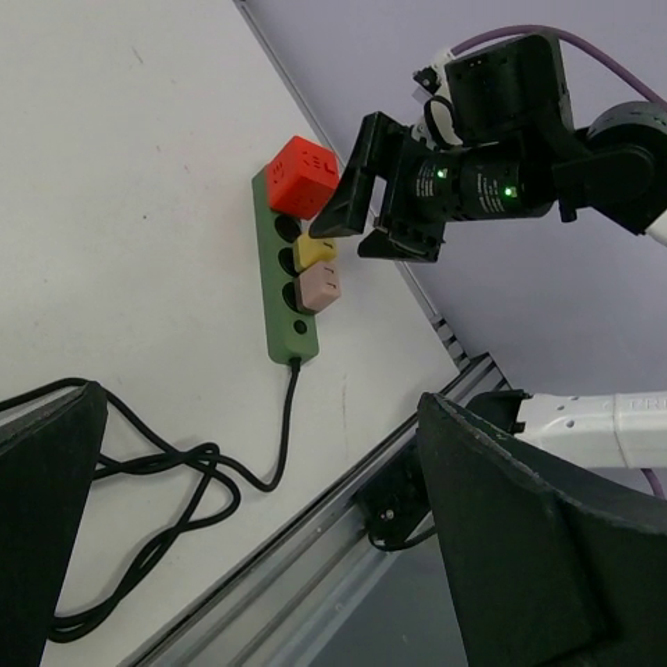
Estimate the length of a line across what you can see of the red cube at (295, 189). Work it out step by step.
Physical size: about 7.9 cm
Endpoints: (285, 213), (314, 145)
Size in pixels = sqrt((314 - 285)^2 + (213 - 145)^2) = 74 px
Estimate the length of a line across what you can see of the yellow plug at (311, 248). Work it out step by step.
Physical size: about 4.5 cm
Endpoints: (293, 255), (332, 241)
Size in pixels = sqrt((332 - 293)^2 + (255 - 241)^2) = 41 px
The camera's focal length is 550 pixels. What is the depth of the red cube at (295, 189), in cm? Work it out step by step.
Distance = focal length * physical size / size in pixels = 550 * 7.9 / 74 = 58.7 cm
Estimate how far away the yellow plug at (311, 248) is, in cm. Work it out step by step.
Distance = focal length * physical size / size in pixels = 550 * 4.5 / 41 = 60.4 cm
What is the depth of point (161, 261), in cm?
52.9
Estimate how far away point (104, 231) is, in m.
0.50
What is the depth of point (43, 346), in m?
0.43
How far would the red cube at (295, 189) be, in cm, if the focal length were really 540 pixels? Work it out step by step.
Distance = focal length * physical size / size in pixels = 540 * 7.9 / 74 = 57.6 cm
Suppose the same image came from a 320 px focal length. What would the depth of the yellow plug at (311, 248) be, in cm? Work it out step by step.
Distance = focal length * physical size / size in pixels = 320 * 4.5 / 41 = 35.1 cm
